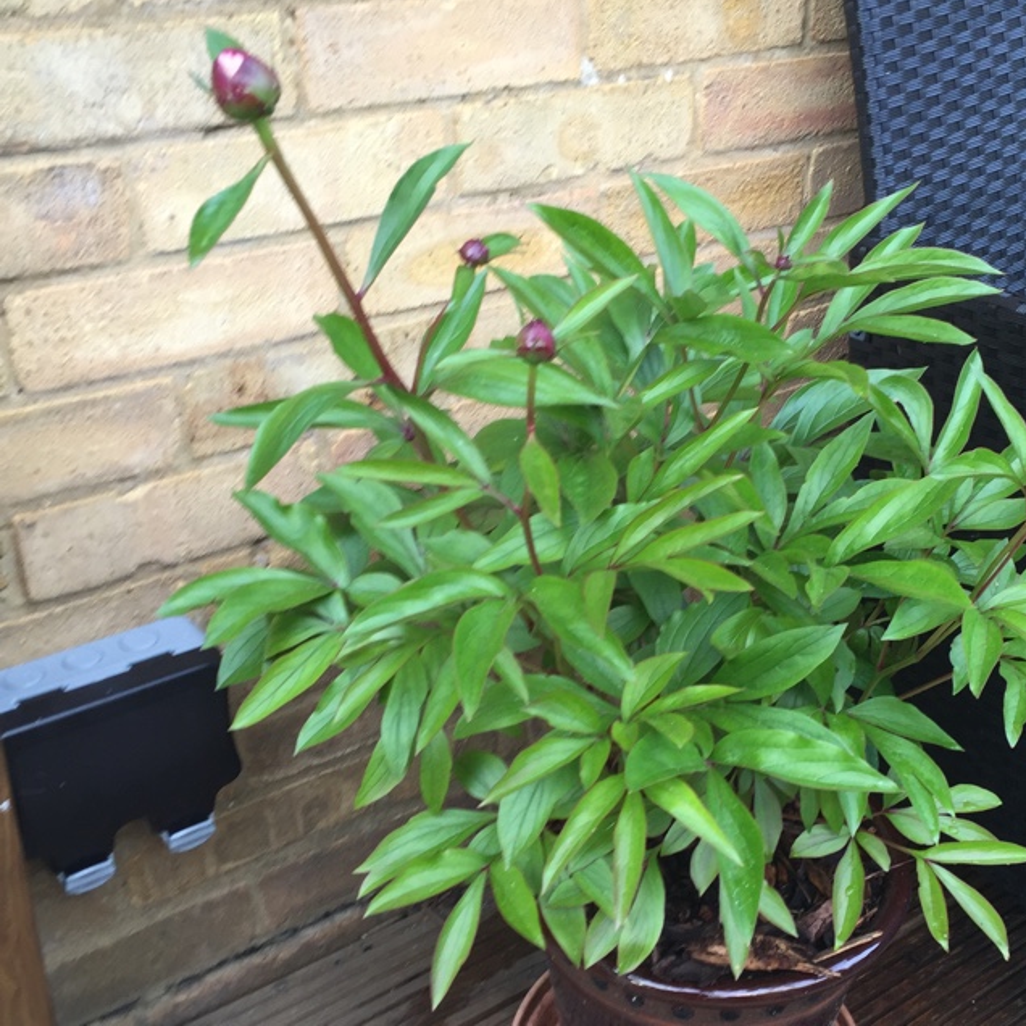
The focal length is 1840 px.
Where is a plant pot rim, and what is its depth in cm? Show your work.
Location: (776, 981)
Edges: (554, 962), (902, 920)
Apparent size = sqrt((902 - 554)^2 + (962 - 920)^2) = 351 px
True size: about 19.0 cm
Depth = focal length * true size / apparent size = 1840 * 19.0 / 351 = 99.6 cm
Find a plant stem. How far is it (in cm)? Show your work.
Location: (329, 255)
Edges: (258, 120), (400, 391)
Apparent size = sqrt((400 - 258)^2 + (391 - 120)^2) = 306 px
True size: about 14.7 cm
Depth = focal length * true size / apparent size = 1840 * 14.7 / 306 = 88.4 cm
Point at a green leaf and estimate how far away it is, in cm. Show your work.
Location: (738, 871)
Edges: (715, 771), (742, 970)
Apparent size = sqrt((742 - 715)^2 + (970 - 771)^2) = 201 px
True size: about 9.7 cm
Depth = focal length * true size / apparent size = 1840 * 9.7 / 201 = 88.8 cm
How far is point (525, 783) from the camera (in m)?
0.88
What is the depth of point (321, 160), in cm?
119.8
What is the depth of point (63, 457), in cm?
117.0
